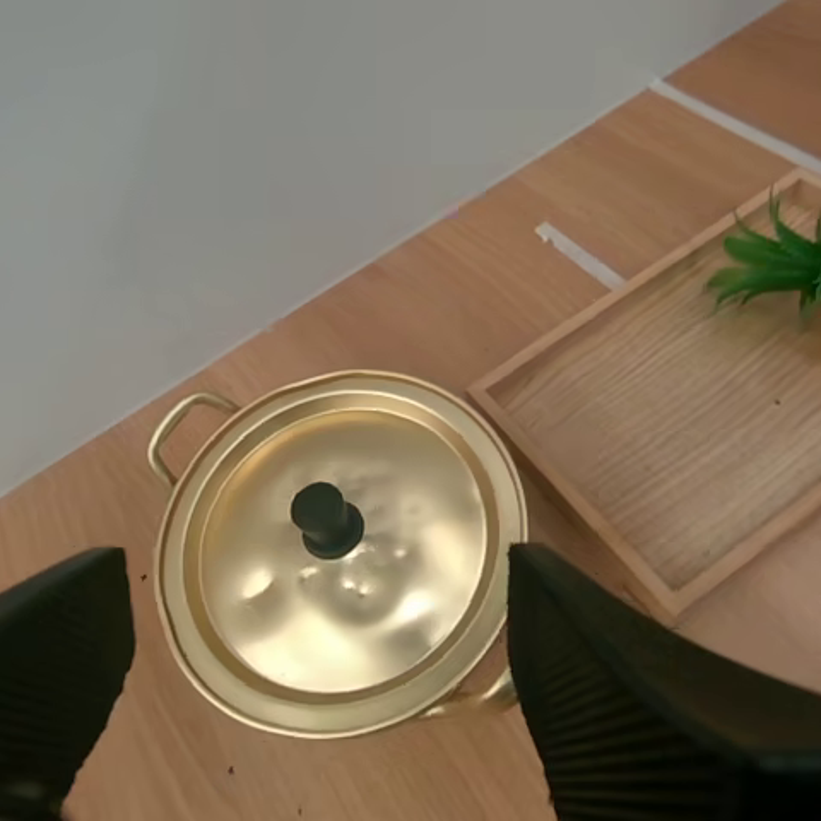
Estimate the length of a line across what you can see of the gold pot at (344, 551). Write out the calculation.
Physical size ≈ 16.7 cm
Edge pixels: (331, 374), (350, 735)
Apparent size = √((350 - 331)² + (735 - 374)²) = 361 px
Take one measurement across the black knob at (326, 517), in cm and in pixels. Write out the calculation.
Physical size ≈ 3.4 cm
Edge pixels: (310, 484), (345, 554)
Apparent size = √((345 - 310)² + (554 - 484)²) = 78 px
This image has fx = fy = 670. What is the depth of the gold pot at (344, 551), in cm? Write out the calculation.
Depth = focal length × physical size / apparent size = 670 × 16.7 / 361 = 31.0 cm
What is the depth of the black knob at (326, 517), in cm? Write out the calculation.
Depth = focal length × physical size / apparent size = 670 × 3.4 / 78 = 29.2 cm
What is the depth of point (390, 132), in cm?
41.8
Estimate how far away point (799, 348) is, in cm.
36.6
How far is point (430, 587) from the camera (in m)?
0.275
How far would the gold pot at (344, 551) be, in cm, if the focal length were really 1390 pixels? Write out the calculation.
Depth = focal length × physical size / apparent size = 1390 × 16.7 / 361 = 64.3 cm
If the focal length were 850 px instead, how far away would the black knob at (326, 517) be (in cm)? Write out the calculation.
Depth = focal length × physical size / apparent size = 850 × 3.4 / 78 = 37.1 cm
